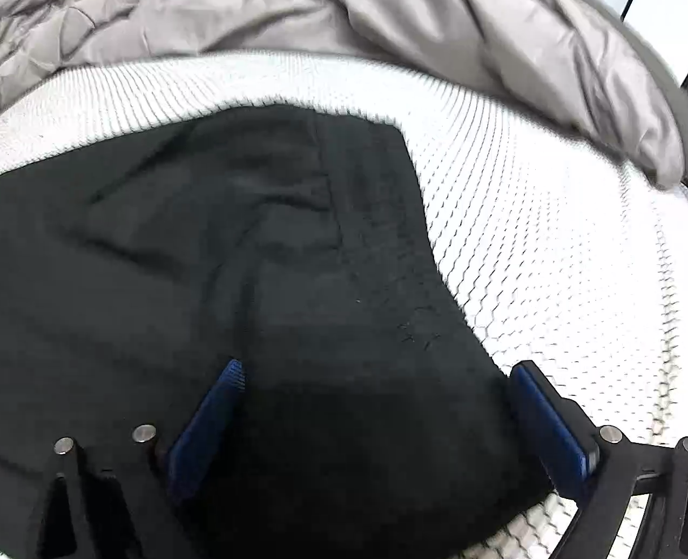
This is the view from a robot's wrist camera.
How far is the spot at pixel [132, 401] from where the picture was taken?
10.7cm
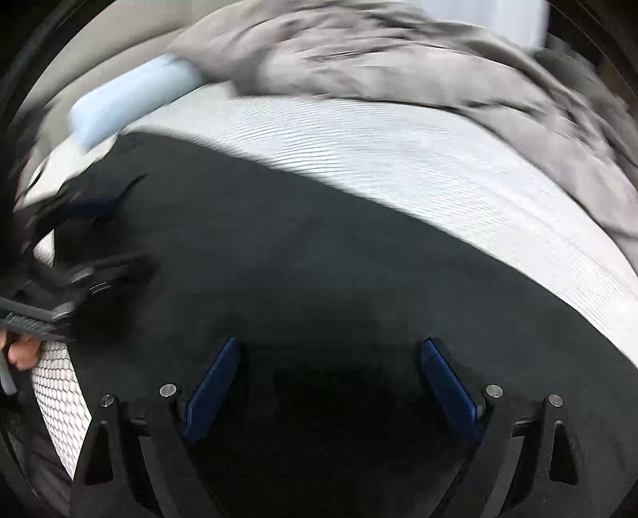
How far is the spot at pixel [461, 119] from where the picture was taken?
40.2cm
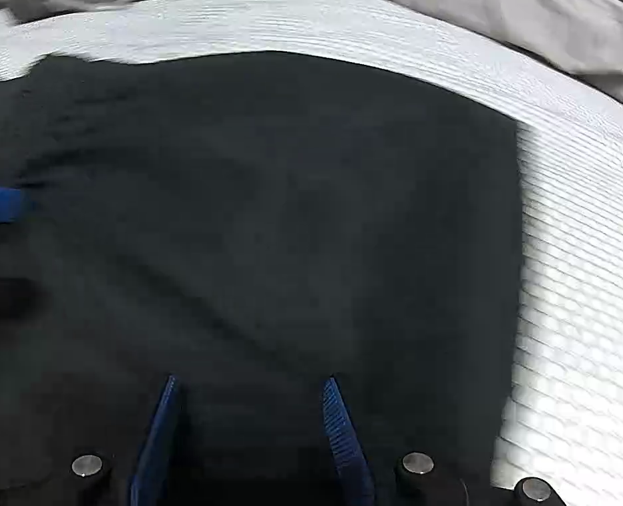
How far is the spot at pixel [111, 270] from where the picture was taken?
14.6cm
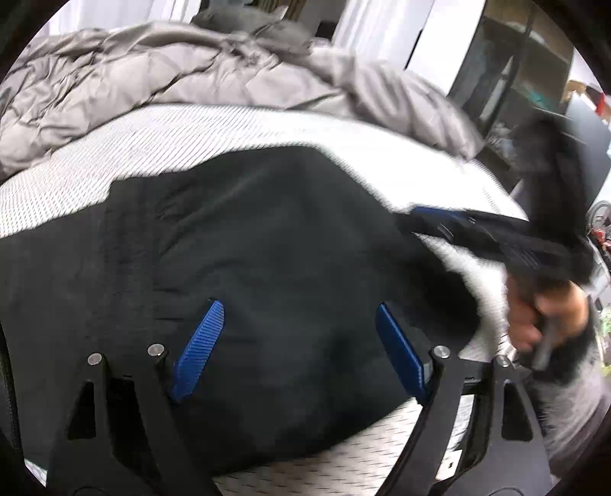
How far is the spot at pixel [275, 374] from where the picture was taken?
14.7cm
